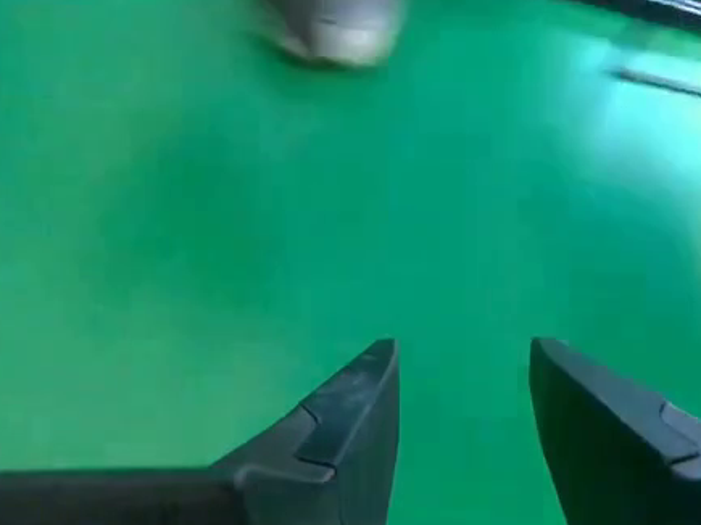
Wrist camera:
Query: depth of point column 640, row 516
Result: 5.9 cm
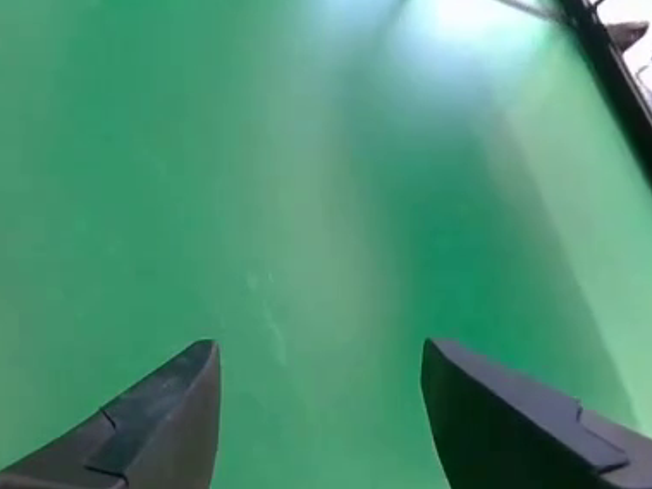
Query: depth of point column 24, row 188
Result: 18.2 cm
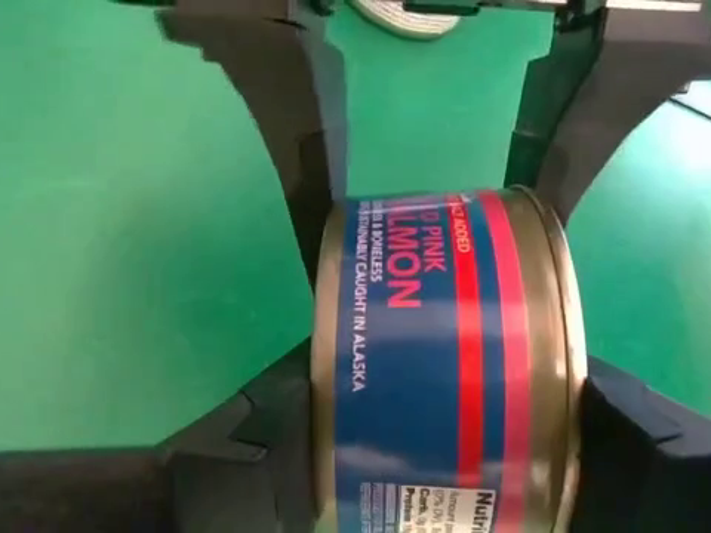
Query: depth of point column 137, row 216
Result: 18.2 cm
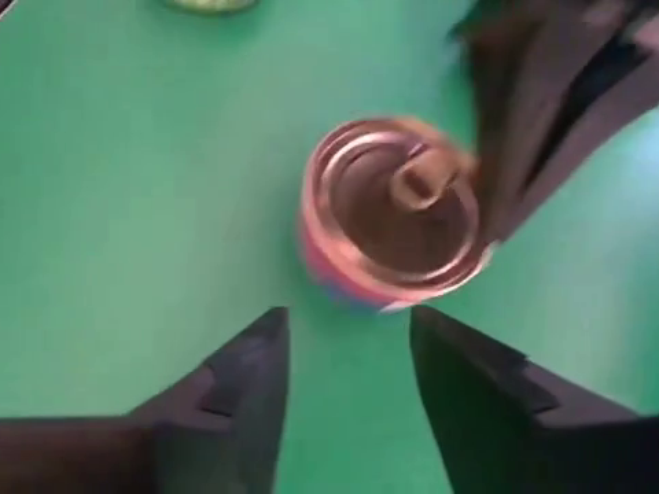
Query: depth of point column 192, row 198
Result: 21.5 cm
